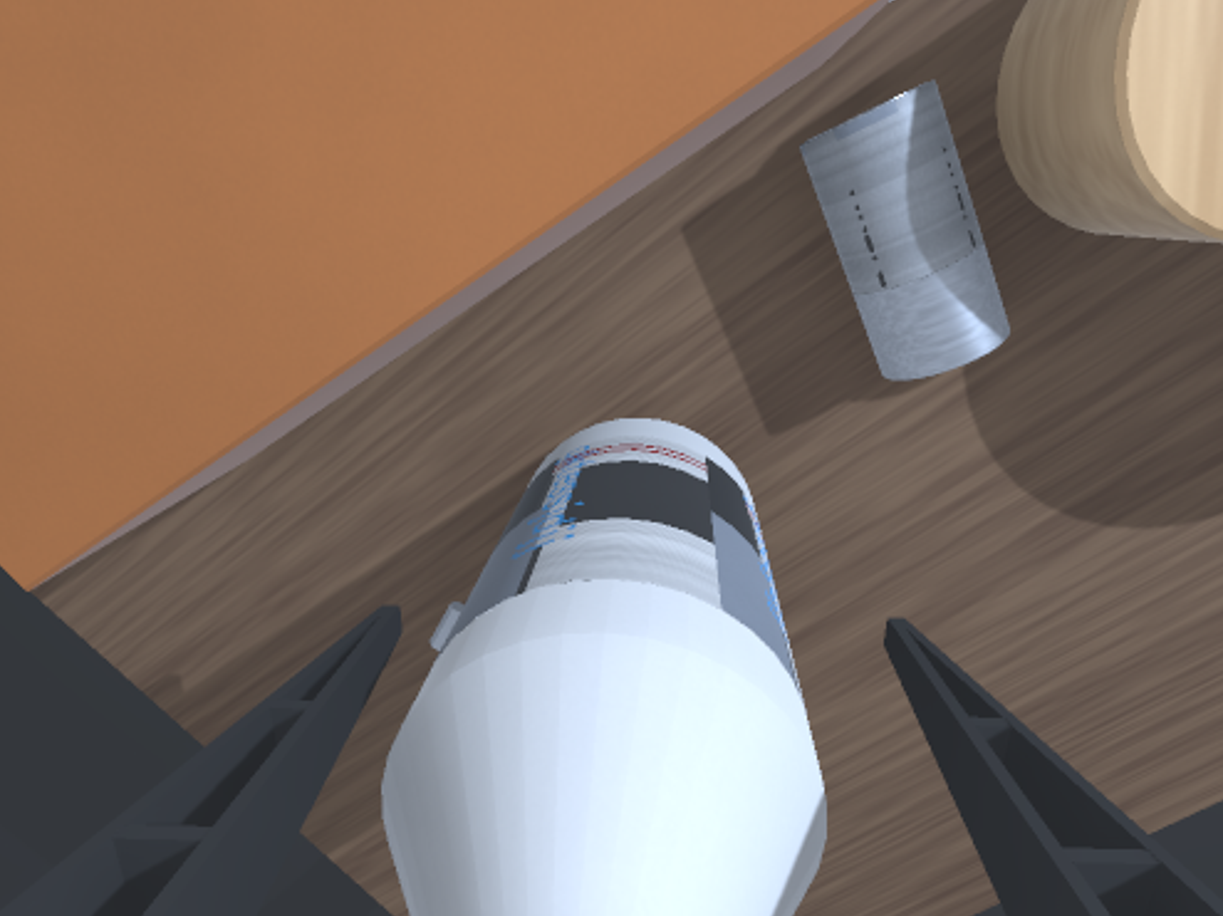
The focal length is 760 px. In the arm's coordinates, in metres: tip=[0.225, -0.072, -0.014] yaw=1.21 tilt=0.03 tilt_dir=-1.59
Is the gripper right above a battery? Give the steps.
Battery: at (909, 236)
Spot straight below the gripper: (653, 503)
Gap right in the picture ~ 0.045 m
Gap up in the picture ~ 0.060 m
Picture right, in the arm's axes = (cos(yaw), sin(yaw)) = (cos(1.21), sin(1.21)) = (0.353, 0.936)
Picture up, in the arm's axes = (-sin(yaw), cos(yaw)) = (-0.936, 0.353)
Move = gap right * picture right + gap up * picture up = 0.045 * (0.353, 0.936) + 0.060 * (-0.936, 0.353) = (-0.040, 0.063) m
Goal = tip + move = (0.225, -0.072) + (-0.040, 0.063) = (0.185, -0.009) m
Distance to move = sqrt((-0.040)**2 + 0.063**2) = 0.075 m
Lined up (within 0.02 m)? 0.075 >= 0.02, so no
